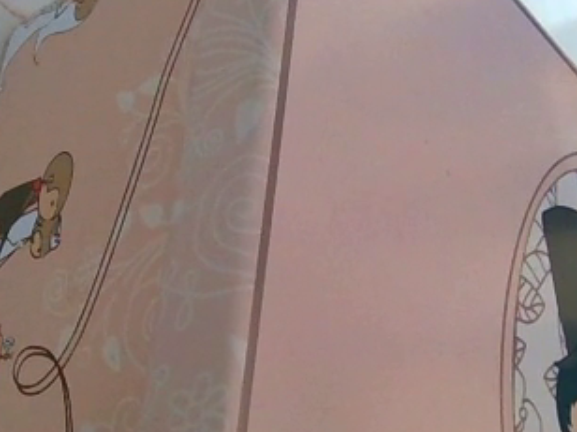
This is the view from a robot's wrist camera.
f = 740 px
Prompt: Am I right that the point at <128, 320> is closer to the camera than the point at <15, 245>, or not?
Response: yes

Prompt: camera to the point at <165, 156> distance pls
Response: around 9.9 cm

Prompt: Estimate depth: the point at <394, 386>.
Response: around 9.8 cm

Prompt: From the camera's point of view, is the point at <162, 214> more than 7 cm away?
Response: yes

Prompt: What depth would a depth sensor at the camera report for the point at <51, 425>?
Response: around 9.5 cm

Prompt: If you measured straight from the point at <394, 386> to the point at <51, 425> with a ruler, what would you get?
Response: around 4.6 cm

